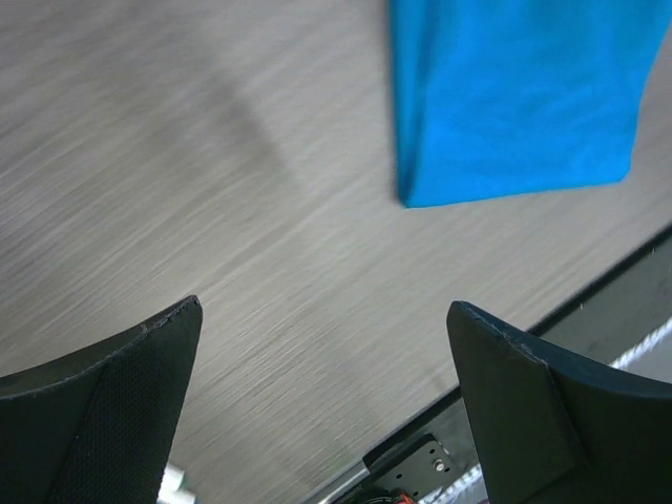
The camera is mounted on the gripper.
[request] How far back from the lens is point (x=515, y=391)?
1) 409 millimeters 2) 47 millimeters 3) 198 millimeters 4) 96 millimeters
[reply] 4
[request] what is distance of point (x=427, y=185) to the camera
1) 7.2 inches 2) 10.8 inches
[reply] 2
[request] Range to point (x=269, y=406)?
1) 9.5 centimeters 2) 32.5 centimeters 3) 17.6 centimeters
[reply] 2
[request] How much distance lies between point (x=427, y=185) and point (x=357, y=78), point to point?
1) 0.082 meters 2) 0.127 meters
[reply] 1
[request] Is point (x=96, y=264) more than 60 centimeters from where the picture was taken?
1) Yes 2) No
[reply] 2
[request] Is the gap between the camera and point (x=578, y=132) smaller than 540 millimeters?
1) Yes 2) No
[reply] 1
